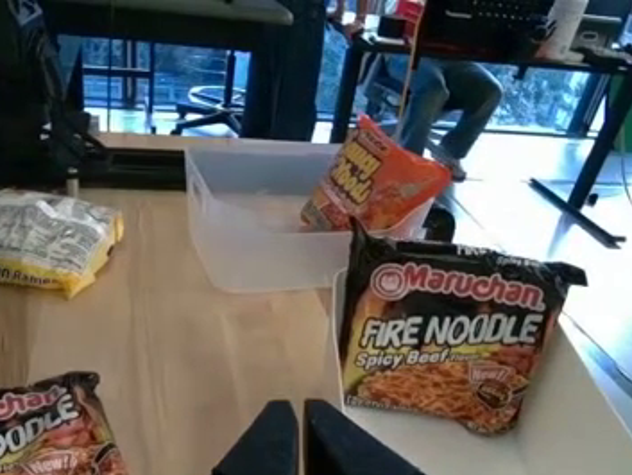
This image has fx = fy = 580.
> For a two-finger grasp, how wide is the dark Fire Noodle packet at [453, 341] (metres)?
0.118m
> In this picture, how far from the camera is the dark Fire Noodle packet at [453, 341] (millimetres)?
354mm
